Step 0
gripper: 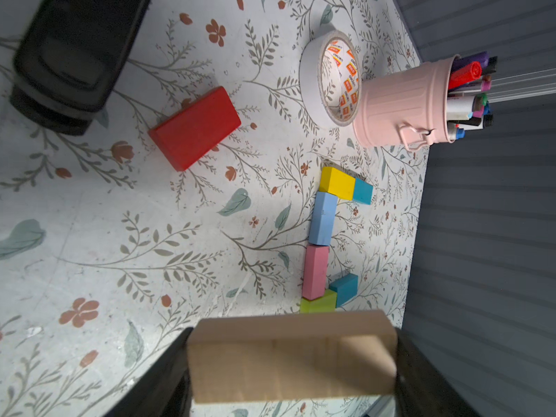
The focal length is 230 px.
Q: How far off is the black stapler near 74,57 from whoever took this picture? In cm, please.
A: That's 9.8 cm.
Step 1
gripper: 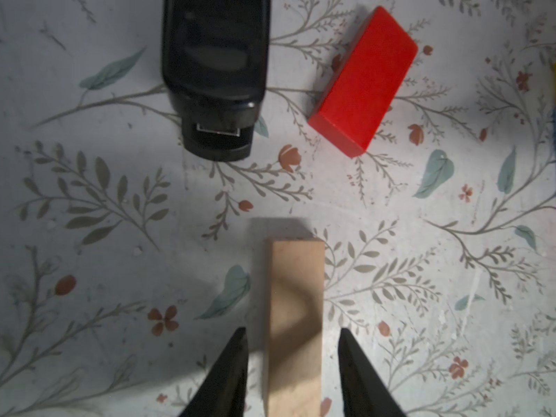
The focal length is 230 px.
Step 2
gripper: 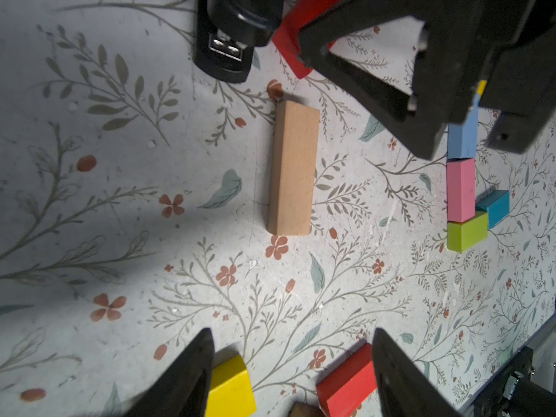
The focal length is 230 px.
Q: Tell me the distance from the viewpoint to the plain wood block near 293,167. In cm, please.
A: The camera is 13.9 cm from the plain wood block near 293,167.
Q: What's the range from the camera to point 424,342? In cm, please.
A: 25.0 cm, roughly.
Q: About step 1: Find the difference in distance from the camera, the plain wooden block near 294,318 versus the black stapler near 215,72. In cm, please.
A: The plain wooden block near 294,318 is 3.8 cm farther back.
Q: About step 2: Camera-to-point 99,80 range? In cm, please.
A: That's 10.8 cm.
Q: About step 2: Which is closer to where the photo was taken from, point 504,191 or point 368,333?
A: Point 368,333 is closest.
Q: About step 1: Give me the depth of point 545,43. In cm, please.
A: Roughly 15.0 cm.
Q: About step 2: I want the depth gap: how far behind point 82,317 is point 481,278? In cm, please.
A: Point 481,278 is 18.5 cm farther back.
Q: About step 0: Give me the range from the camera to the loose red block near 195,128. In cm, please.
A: I'd say 16.3 cm.
